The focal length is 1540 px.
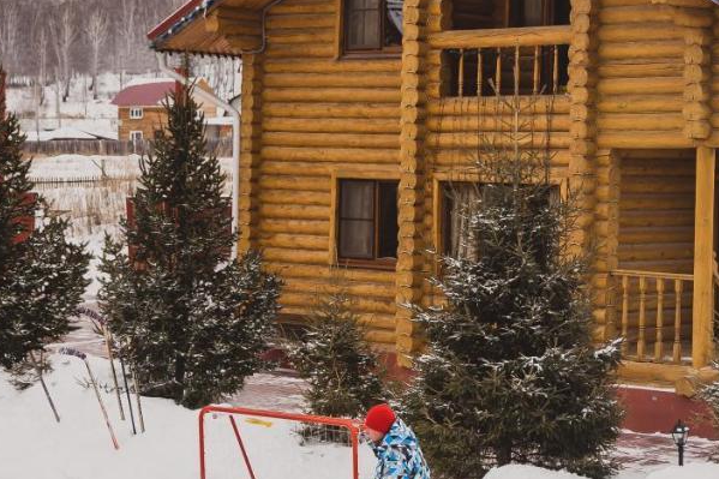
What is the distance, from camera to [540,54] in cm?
1813

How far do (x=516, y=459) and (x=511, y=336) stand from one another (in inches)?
46.4

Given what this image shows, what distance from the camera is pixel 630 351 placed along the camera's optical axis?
1859 centimetres

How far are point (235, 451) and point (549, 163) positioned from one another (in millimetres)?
4117

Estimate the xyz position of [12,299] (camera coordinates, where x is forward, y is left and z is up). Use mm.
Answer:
(18587, 4175, -721)

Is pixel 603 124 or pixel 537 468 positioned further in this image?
pixel 603 124

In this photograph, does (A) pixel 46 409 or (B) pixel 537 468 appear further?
(A) pixel 46 409

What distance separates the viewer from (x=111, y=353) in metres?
16.7

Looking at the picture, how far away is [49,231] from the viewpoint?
19.3 metres

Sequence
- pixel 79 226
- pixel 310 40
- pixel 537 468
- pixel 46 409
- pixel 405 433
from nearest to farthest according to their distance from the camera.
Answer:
1. pixel 405 433
2. pixel 537 468
3. pixel 46 409
4. pixel 310 40
5. pixel 79 226

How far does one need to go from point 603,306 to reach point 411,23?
4.26 meters

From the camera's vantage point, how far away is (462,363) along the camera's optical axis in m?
13.6

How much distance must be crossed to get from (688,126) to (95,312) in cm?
1311

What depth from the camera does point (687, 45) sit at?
53.0 ft

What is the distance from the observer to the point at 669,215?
19.6m

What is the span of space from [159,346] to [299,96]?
5.36 m

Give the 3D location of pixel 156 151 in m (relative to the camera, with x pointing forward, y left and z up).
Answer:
(17.64, 2.32, 1.00)

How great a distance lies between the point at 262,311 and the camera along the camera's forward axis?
57.0ft

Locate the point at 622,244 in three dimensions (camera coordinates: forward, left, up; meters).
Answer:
(18.93, -3.25, -0.06)

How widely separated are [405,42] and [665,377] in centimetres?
524

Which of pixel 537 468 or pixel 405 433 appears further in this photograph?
pixel 537 468

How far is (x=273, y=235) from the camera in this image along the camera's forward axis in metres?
21.4

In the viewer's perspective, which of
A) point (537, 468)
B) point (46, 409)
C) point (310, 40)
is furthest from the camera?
point (310, 40)
